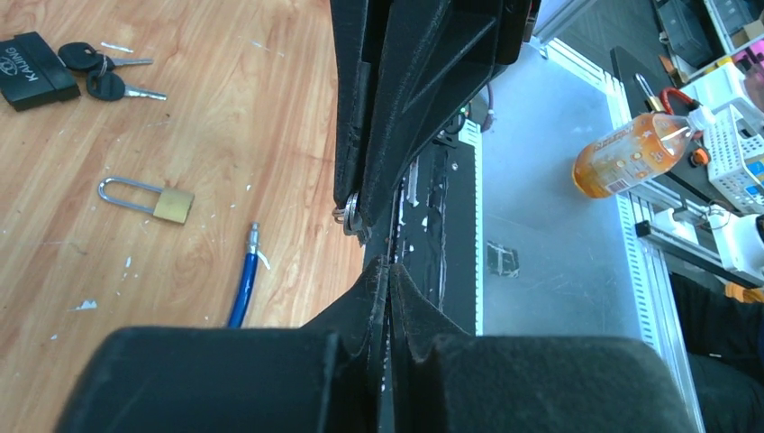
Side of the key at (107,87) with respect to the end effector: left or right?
Left for the key at (107,87).
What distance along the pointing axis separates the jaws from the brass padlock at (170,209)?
Still 14.2 cm.
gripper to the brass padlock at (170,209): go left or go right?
left
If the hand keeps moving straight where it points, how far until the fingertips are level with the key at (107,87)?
Approximately 23.5 cm.
